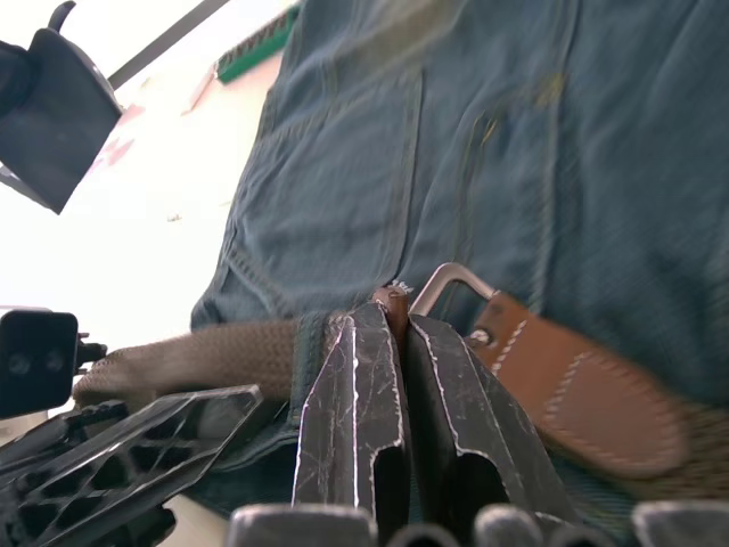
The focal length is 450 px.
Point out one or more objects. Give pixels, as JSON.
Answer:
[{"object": "silver buckle", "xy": [447, 279]}]

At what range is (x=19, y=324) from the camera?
16.3 centimetres

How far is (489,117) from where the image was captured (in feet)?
0.70

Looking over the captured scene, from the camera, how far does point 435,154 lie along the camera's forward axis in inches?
8.92

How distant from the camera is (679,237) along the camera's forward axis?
0.447 ft

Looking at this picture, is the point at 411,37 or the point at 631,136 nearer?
the point at 631,136

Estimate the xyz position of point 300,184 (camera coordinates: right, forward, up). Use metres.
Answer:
(-0.043, 0.293, 0.055)

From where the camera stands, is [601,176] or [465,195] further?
[465,195]

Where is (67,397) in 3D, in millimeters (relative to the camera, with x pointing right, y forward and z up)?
(-118, 175, -51)

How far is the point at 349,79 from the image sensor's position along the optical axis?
326mm

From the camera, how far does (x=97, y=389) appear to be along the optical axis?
0.21 metres

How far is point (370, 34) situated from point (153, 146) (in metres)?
0.34

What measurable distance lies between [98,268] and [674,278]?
1.548ft

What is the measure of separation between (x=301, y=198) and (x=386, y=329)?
0.703 feet

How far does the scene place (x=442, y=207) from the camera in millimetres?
203

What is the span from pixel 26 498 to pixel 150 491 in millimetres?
33

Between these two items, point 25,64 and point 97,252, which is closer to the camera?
point 97,252

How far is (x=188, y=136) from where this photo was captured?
19.20 inches
